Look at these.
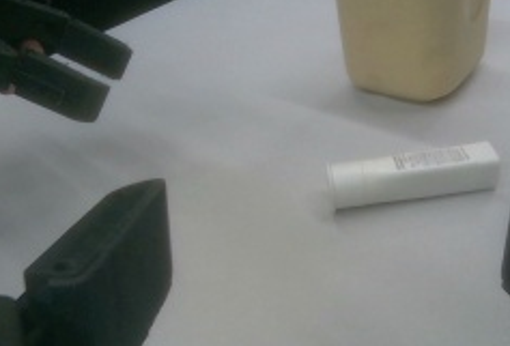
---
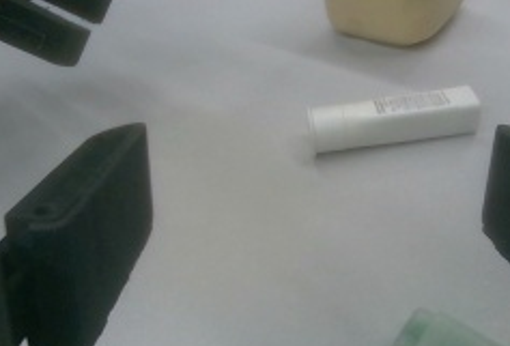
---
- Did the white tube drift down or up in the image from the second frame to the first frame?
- Down
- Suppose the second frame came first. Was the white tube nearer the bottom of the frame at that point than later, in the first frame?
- No
